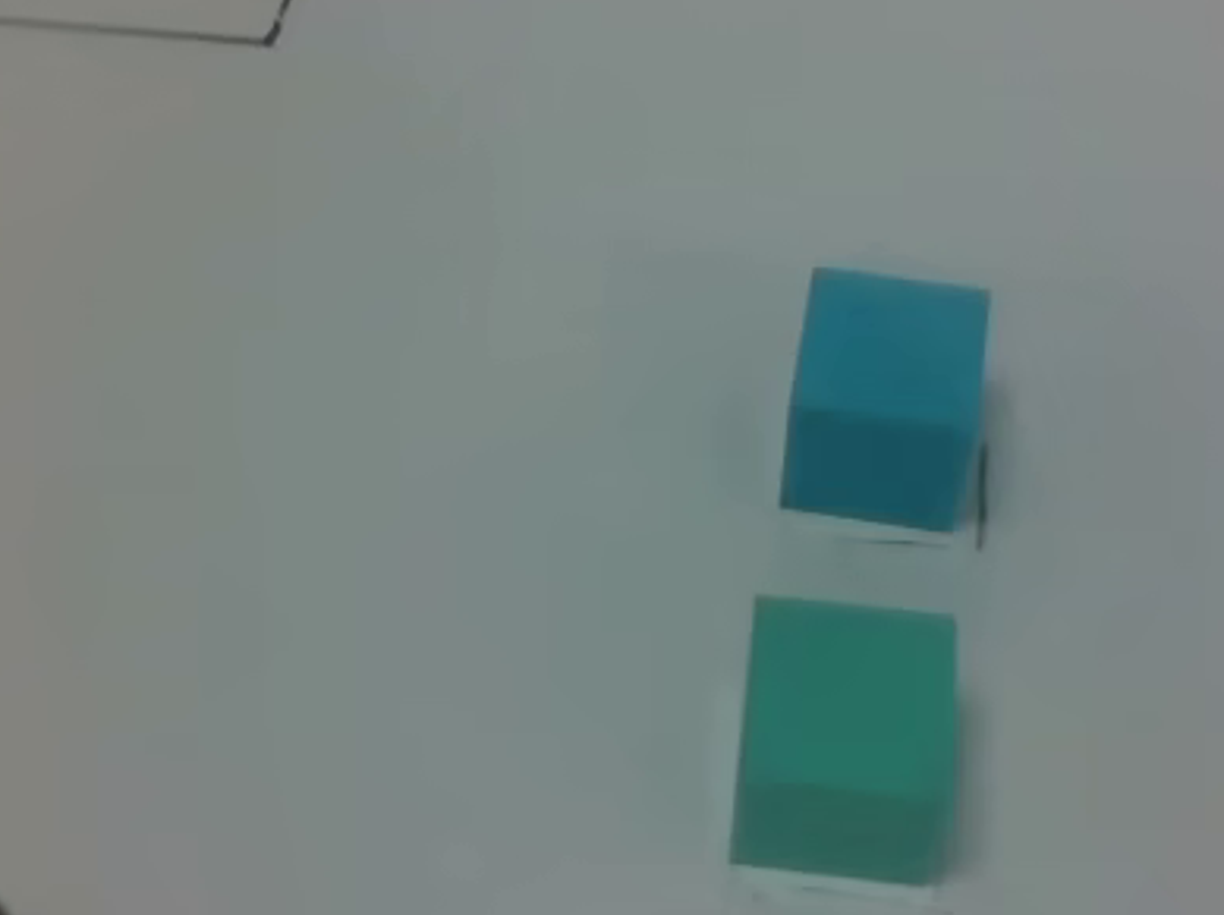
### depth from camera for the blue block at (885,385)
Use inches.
The camera is 16.3 inches from the blue block at (885,385).

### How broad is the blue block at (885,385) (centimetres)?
I'd estimate 4.0 centimetres.

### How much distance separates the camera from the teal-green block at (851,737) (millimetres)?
Somewhere near 361 millimetres.

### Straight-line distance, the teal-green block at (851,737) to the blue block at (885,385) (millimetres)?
The distance is about 88 millimetres.

